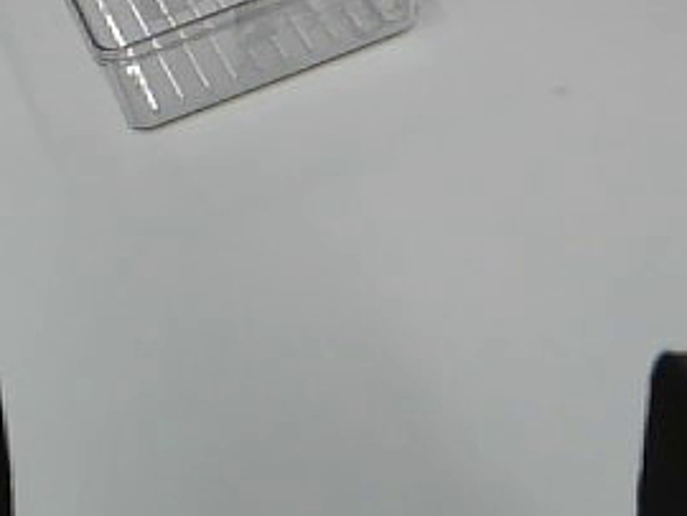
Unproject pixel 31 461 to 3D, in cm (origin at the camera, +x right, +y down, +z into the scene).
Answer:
(-9.7, 6.2, 39.7)

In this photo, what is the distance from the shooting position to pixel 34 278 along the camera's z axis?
0.436m

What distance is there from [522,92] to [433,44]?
4.2cm

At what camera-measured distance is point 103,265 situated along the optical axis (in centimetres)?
43.8

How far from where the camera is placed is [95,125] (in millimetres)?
474

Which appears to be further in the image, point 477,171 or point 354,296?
point 477,171

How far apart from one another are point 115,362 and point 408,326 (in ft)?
0.317

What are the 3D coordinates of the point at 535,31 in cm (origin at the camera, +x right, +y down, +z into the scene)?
(7.6, -8.9, 49.2)

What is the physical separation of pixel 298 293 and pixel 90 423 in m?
0.080

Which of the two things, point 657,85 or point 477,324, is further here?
point 657,85

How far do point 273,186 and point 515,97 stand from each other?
0.099 m

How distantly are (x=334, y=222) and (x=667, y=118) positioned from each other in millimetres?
130

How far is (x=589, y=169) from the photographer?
1.482 feet

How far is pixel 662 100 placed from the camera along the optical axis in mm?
469

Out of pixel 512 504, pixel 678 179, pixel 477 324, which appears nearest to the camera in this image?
pixel 512 504

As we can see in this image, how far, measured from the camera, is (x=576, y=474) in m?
0.387

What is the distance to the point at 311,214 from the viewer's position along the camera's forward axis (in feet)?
1.462

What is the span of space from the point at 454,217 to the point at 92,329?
13.0cm

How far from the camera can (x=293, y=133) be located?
1.536 ft

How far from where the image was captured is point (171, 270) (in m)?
0.435

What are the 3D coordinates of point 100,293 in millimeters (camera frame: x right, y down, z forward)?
(-83, 12, 431)

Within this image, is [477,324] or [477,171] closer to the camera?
[477,324]

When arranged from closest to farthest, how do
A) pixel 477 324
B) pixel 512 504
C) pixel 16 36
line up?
pixel 512 504 < pixel 477 324 < pixel 16 36
